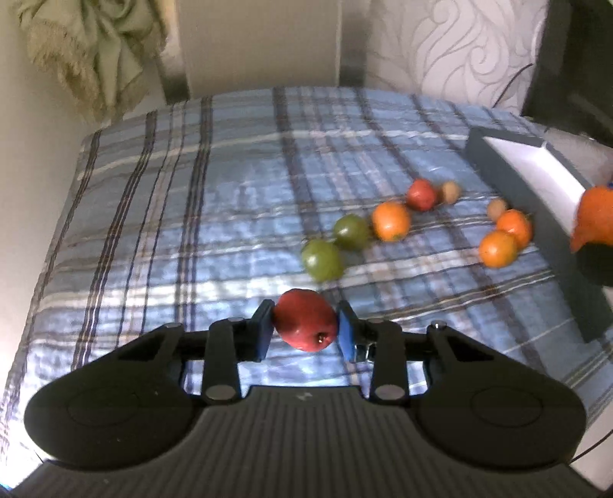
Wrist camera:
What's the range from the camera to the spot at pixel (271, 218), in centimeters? The spot at pixel (271, 218) sits about 25.0 cm away.
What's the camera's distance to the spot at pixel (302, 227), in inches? Estimated at 9.6 in.
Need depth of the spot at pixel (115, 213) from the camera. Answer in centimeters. It's roughly 25.8 cm from the lens.
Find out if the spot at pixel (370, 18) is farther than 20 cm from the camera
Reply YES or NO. YES
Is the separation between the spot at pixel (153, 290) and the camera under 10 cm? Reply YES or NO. NO
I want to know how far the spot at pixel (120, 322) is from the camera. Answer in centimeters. Looks like 17.6 cm.
